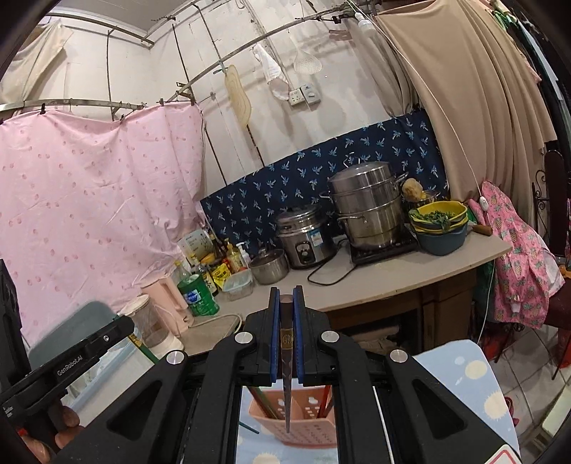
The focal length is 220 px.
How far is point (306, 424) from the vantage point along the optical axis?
9.66 inches

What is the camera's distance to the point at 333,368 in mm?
65

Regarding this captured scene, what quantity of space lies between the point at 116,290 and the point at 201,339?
41.1 cm

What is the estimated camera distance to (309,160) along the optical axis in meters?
1.120

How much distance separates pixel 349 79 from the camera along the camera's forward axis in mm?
1015

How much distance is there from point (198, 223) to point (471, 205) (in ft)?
5.236

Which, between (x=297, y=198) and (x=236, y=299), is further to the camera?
(x=297, y=198)

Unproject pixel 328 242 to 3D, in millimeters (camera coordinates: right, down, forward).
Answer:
(193, 11, 1027)

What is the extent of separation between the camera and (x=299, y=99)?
1085 millimetres

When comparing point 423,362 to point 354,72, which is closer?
point 423,362

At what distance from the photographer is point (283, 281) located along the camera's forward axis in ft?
3.316

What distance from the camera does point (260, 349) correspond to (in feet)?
0.242

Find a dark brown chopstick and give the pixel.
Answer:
(286,357)

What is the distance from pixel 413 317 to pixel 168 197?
1397mm

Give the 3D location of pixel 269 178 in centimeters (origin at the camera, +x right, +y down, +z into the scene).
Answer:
(-9.8, -34.4, 120.6)

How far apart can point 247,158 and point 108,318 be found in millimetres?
1151

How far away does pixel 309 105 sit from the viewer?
3.675 feet

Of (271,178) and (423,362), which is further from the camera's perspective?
(271,178)
